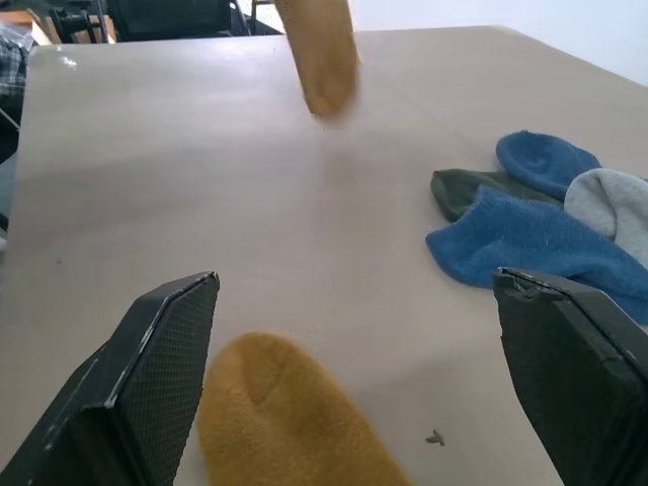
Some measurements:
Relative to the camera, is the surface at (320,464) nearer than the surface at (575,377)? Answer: no
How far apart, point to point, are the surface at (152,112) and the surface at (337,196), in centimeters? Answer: About 22.1 centimetres apart.
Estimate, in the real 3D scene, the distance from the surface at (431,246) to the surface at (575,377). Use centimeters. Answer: roughly 20.8 centimetres
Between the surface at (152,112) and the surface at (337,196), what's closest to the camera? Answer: It looks like the surface at (337,196) is nearer.
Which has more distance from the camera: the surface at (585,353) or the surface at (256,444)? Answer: The surface at (256,444) is more distant.
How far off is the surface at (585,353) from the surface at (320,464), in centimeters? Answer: That's roughly 12.1 centimetres.
